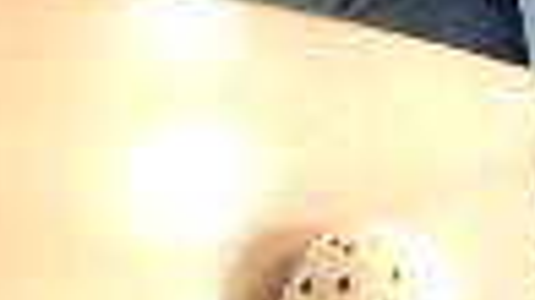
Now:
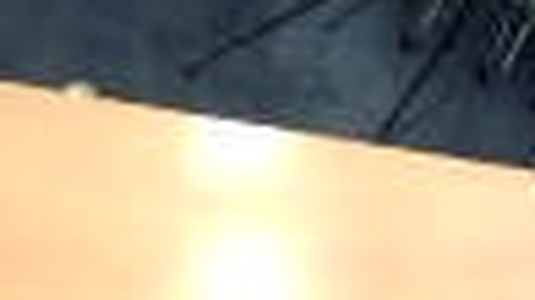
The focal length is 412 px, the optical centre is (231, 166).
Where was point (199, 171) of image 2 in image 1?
[86, 53]
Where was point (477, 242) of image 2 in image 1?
[474, 150]
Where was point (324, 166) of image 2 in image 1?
[291, 42]
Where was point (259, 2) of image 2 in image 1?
out of view
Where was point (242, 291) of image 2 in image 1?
[171, 247]
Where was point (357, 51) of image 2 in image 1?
out of view
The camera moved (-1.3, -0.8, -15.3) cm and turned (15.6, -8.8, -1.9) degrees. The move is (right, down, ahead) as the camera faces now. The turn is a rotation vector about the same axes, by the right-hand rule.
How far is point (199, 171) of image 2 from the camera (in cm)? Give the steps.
Same point in image 1: (86, 53)
Lens distortion: too large to triangulate
Estimated depth ≈ 38.2 cm
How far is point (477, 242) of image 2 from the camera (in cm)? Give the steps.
Same point in image 1: (474, 150)
Lens distortion: too large to triangulate
Estimated depth ≈ 50.5 cm
